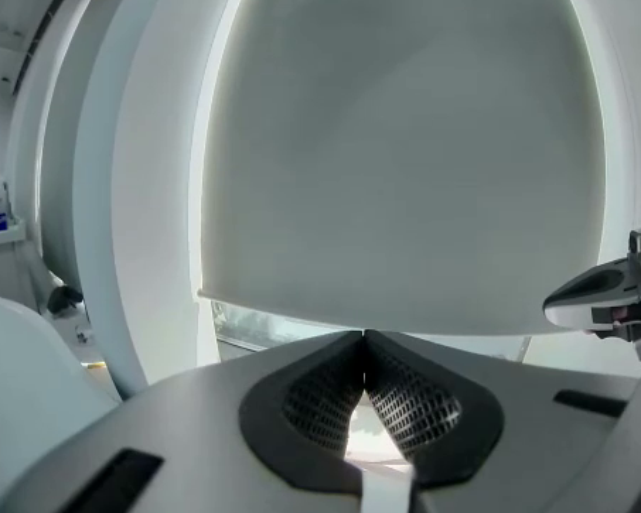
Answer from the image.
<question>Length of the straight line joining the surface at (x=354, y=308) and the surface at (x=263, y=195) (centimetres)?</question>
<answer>The distance is about 24.5 centimetres.</answer>
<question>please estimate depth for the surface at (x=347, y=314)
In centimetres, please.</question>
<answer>It's about 35.7 centimetres away.</answer>
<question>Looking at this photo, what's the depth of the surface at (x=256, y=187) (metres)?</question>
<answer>Its depth is about 0.360 metres.</answer>
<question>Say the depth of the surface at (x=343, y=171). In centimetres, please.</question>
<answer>31.2 centimetres from the camera.</answer>
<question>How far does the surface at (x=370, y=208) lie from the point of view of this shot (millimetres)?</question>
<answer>Somewhere near 313 millimetres.</answer>
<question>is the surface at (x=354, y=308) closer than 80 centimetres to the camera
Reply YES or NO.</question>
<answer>YES</answer>
